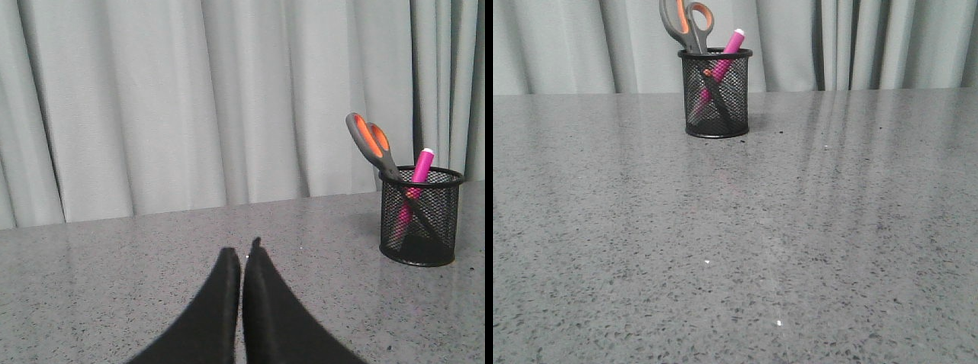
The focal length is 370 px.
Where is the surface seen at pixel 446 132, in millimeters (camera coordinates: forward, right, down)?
(724, 391, -95)

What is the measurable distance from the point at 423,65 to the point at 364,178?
23.3 cm

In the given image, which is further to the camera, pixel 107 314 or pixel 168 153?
pixel 168 153

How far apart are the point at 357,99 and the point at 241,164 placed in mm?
232

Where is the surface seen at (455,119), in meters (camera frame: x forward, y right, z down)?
(0.730, 0.411, -0.121)

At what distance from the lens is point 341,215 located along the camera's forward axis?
0.590m

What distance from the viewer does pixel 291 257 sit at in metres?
0.459

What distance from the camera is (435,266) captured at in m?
0.420

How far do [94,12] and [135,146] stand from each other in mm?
209

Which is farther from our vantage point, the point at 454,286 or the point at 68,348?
the point at 454,286

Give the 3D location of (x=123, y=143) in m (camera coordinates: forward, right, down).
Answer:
(0.617, -0.196, -0.063)

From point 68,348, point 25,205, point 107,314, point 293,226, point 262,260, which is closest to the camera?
point 262,260

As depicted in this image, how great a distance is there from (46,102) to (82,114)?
2.07 inches

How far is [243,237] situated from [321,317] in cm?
19.8

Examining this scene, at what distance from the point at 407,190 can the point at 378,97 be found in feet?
1.119

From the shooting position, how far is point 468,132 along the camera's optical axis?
0.753 m

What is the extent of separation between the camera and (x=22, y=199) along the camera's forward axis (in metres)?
0.595

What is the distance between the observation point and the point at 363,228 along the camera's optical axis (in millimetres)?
537

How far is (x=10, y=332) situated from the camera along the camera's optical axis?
0.346 metres

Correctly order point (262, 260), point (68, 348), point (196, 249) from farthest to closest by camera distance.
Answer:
point (196, 249)
point (68, 348)
point (262, 260)

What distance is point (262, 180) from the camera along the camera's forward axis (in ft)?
2.166

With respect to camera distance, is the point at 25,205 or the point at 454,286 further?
the point at 25,205

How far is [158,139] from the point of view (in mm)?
627
